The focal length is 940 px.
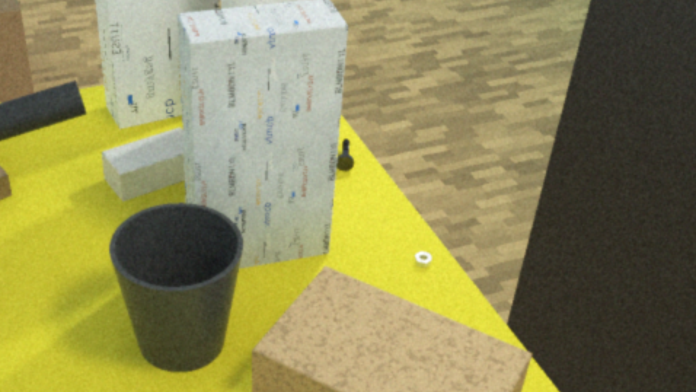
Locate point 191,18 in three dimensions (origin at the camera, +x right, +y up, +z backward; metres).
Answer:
(-0.089, 0.101, -0.532)

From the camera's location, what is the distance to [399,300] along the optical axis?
1.816ft

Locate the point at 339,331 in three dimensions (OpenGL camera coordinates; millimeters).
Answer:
(-5, -76, -530)

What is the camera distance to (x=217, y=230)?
551 millimetres

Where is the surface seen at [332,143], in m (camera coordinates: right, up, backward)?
(-0.010, 0.033, -0.586)

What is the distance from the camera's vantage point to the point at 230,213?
593 millimetres

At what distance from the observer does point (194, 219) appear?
0.554 metres

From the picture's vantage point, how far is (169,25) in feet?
2.332

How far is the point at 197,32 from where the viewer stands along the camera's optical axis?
519 millimetres

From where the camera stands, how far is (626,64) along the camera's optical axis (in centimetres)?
96.4

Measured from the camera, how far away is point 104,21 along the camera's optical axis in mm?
700

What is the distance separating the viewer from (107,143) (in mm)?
727
